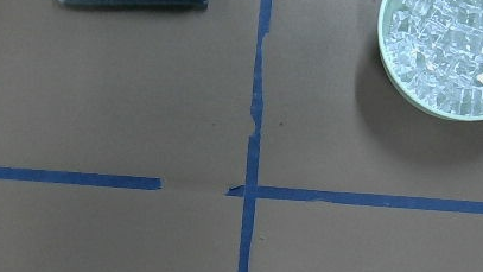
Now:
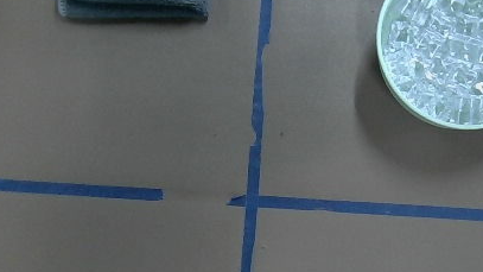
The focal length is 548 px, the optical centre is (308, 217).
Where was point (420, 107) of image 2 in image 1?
[421, 98]
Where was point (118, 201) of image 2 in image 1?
[115, 190]
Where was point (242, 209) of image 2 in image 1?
[241, 200]
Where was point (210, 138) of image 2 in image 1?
[209, 127]
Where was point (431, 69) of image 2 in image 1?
[432, 60]
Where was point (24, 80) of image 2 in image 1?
[21, 67]
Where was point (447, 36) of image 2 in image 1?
[449, 26]
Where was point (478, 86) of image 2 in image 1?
[480, 77]
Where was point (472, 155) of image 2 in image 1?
[473, 147]
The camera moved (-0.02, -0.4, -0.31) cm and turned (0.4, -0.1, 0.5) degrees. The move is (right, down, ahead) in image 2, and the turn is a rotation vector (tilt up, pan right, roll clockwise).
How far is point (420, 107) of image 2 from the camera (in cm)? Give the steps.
Match in image 1: (421, 98)
Lens distortion: small
Without the rotation = (421, 98) rotated by (-0.4, 0.1, -0.5) degrees = (421, 101)
Shift in y = 101 - 107 = -6 px, too small to triangulate
Estimated depth ≈ 41.9 cm
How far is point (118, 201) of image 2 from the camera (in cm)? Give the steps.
Match in image 1: (115, 190)
Lens distortion: small
Without the rotation = (115, 190) rotated by (-0.4, 0.1, -0.5) degrees = (116, 196)
Shift in y = 196 - 201 = -5 px, too small to triangulate
Estimated depth ≈ 44.3 cm
